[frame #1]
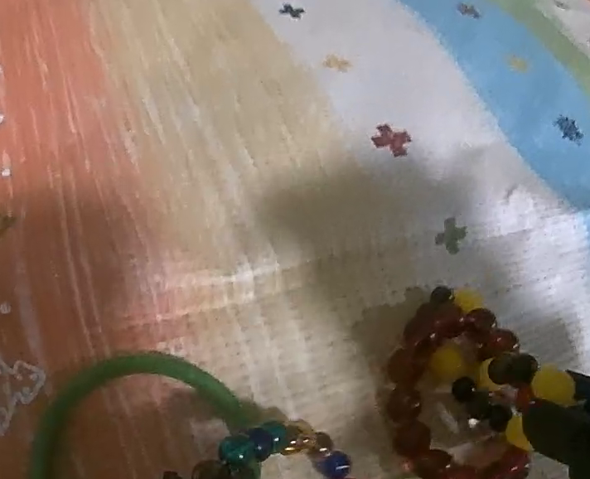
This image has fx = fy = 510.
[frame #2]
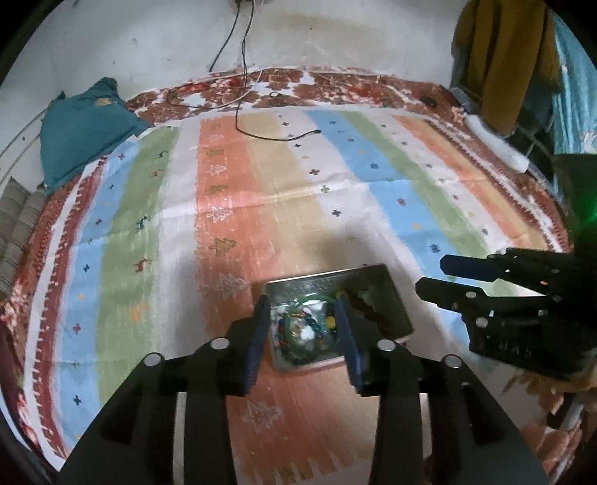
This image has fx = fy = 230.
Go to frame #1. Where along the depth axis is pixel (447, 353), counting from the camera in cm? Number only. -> 18.1
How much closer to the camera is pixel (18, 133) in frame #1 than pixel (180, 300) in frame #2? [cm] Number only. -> 6.0
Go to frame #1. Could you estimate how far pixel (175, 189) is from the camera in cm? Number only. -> 19.9
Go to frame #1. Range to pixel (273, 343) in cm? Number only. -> 17.4
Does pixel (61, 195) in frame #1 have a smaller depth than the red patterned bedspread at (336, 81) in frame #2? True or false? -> true
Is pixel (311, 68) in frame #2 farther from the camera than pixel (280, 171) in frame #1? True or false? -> true
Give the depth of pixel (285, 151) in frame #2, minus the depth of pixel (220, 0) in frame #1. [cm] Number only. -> 19.9
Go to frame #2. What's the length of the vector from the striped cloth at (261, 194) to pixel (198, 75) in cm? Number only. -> 79.8
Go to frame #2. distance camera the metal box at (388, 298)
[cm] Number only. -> 24.3
